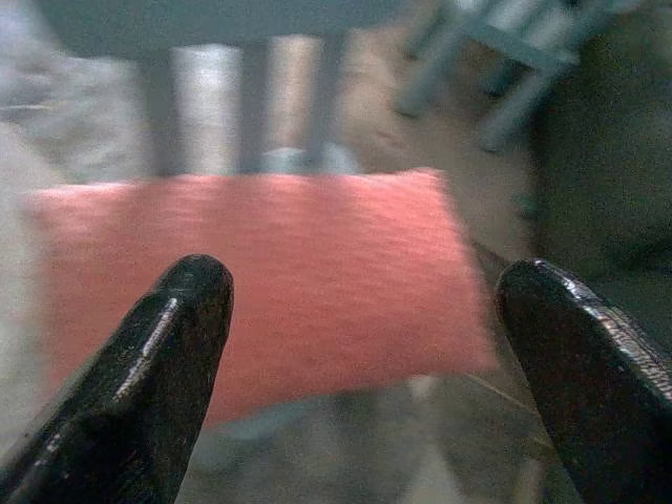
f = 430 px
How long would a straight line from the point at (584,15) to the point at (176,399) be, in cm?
105.1 cm
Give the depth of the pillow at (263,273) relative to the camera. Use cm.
36.1 cm
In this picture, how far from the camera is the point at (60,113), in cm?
80.1 cm
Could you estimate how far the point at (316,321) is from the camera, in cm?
36.0 cm
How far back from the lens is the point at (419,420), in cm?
77.6 cm
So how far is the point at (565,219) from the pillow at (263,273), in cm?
75.4 cm
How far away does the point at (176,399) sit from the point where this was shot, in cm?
7.0 cm
